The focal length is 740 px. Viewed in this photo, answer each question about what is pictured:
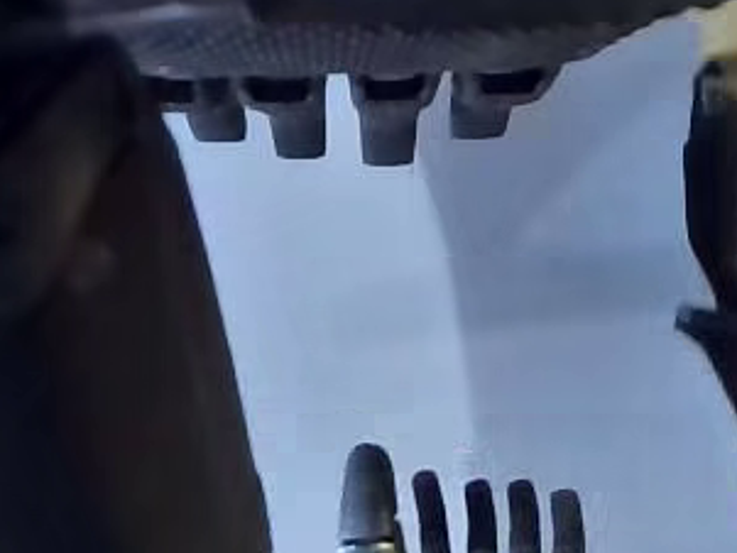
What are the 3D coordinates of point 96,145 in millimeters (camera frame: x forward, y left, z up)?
(56, 21, 10)

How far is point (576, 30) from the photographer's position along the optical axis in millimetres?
74

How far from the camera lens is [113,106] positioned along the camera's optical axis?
5.9 cm

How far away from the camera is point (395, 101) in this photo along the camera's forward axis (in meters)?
0.131

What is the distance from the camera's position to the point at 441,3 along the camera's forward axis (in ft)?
0.218

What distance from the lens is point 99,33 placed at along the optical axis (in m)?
0.062

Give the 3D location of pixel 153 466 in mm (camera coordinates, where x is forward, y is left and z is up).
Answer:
(61, 18, -16)

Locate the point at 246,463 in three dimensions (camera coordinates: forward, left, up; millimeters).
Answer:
(81, 14, -21)

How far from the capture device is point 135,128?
6.2 cm

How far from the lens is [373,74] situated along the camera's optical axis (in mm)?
100

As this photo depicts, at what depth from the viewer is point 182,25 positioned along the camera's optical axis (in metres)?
0.067

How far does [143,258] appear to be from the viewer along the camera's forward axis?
0.060 m
